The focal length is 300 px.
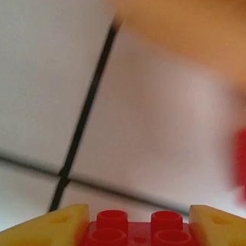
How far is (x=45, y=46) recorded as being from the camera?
122mm

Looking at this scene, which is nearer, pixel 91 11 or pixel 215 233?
pixel 215 233

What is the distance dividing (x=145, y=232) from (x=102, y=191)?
4.0 centimetres

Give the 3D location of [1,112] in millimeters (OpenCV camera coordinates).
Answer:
(-49, -4, 120)

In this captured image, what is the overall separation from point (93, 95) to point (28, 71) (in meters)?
0.028

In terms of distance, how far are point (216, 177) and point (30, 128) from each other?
0.267ft

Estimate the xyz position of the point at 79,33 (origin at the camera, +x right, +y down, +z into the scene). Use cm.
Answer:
(-1.8, -3.8, 12.4)

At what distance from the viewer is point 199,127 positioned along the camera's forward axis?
12.8cm

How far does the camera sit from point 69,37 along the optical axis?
123 mm

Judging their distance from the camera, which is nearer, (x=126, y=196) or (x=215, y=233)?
(x=215, y=233)

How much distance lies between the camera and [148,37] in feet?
0.409

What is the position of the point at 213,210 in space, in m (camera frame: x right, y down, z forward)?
(0.026, 0.026, 0.087)

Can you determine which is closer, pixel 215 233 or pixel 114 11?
pixel 215 233

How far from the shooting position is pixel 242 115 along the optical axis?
0.129 meters

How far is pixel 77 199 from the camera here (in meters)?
0.122

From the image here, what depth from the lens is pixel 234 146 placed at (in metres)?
0.129

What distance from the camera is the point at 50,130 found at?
0.400ft

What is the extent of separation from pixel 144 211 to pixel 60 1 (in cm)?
9.5

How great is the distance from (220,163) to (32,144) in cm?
8.0

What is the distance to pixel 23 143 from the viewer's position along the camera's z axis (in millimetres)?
121
